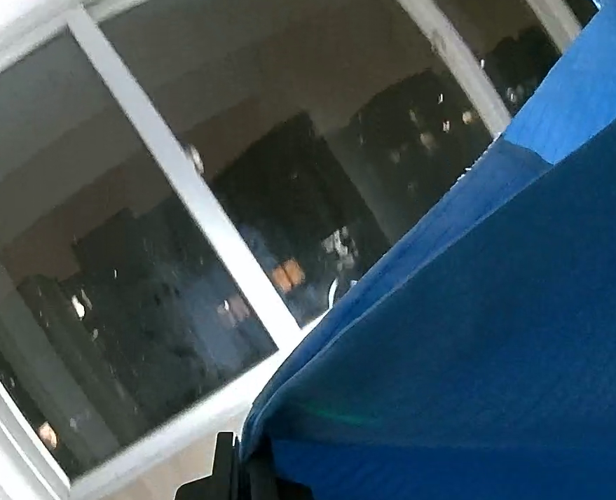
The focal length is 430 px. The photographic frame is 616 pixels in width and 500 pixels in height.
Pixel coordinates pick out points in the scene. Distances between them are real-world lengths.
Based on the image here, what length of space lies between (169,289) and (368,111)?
0.834 meters

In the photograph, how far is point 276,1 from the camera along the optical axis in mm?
1295

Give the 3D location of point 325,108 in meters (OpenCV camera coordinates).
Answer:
(0.064, -0.443, 1.303)

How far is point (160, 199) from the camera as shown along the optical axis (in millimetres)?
1086

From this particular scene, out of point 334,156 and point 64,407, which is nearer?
point 64,407

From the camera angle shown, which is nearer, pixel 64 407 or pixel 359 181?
pixel 64 407

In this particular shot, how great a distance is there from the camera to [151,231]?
42.25 inches

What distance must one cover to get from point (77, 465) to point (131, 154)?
880 millimetres

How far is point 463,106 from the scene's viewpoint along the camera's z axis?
1.469 meters

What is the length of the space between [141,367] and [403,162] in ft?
3.314

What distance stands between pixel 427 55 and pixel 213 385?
134.6 cm

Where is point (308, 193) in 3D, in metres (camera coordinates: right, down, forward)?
(0.004, -0.165, 1.253)

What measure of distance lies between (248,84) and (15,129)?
69.3 cm

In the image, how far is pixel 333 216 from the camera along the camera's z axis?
1.272 m

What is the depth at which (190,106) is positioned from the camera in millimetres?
1170

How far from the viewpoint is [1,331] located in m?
0.937

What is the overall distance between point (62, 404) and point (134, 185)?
0.628 m

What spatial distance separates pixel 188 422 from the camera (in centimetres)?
102.9

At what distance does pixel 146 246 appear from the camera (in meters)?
1.068

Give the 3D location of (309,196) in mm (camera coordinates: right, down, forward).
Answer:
(6, -157, 1254)
